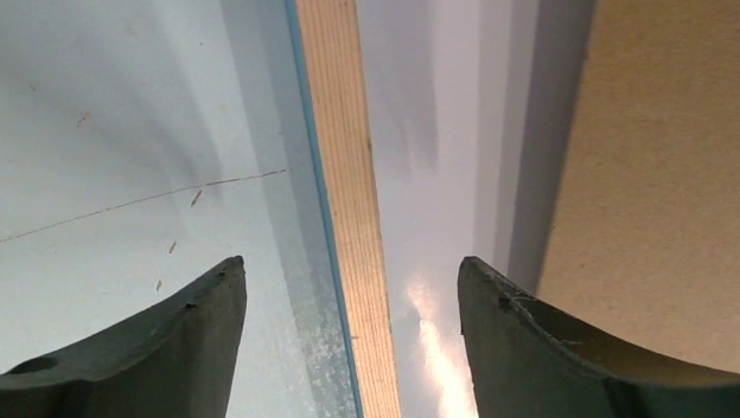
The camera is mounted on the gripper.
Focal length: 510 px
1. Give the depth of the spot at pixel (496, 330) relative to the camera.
10.9 cm.
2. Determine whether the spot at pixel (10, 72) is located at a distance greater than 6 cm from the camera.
Yes.
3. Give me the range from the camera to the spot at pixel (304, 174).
15.9 cm.
